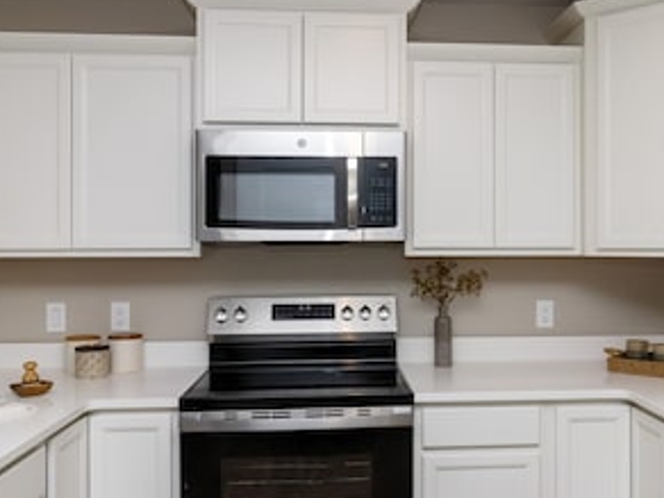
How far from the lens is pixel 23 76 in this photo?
98.6 inches

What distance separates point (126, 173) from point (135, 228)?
0.67 ft

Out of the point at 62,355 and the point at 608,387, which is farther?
the point at 62,355

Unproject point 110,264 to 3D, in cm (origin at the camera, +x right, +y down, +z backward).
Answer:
(-91, 7, -280)

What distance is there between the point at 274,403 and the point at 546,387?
3.08 ft

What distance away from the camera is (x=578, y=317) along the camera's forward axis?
2799 mm

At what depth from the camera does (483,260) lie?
2794mm

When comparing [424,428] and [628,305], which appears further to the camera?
[628,305]

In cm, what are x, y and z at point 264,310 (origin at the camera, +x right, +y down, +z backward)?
(-25, 24, -259)

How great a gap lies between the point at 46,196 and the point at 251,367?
3.19ft

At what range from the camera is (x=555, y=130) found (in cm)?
251

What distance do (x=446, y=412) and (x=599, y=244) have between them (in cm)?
88

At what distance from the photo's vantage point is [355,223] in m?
2.38

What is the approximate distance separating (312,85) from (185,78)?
0.48 meters

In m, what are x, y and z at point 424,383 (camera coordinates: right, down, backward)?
(0.34, 0.49, -2.34)

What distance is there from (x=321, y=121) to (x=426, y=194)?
480mm

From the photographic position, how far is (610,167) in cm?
238

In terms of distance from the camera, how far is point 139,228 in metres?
2.50

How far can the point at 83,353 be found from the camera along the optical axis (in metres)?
2.55

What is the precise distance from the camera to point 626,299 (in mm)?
2796
